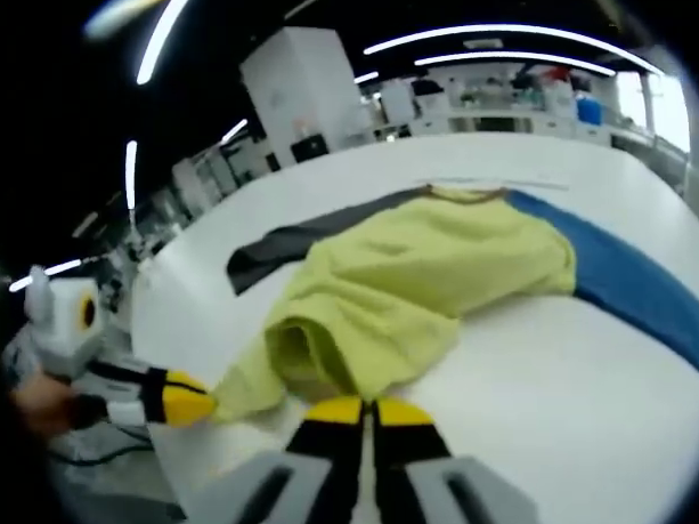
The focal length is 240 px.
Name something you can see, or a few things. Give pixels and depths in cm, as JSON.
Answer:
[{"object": "garment", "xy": [412, 287], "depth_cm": 15.3}]

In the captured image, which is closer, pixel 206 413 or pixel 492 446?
pixel 492 446

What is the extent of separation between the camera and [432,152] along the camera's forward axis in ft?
1.989

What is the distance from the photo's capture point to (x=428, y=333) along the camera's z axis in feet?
0.454

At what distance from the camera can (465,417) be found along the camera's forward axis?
0.340ft

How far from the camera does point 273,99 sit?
241.6 centimetres

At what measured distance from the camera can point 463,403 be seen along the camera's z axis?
0.111m

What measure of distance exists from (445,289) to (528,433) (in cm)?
10.8

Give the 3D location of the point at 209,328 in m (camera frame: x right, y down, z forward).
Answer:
(-0.190, 0.083, 0.273)

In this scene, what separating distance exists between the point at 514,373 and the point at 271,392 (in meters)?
0.160

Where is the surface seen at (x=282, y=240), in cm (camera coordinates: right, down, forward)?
(-11.4, -3.8, 39.3)

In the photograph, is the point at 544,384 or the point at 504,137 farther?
the point at 504,137

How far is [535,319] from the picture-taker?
13.3 cm

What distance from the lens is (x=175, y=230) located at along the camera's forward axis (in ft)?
4.179

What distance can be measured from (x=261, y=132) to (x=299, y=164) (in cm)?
214.7

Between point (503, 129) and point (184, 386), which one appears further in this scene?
point (503, 129)

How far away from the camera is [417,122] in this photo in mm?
1957

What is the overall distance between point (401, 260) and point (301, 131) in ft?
9.376
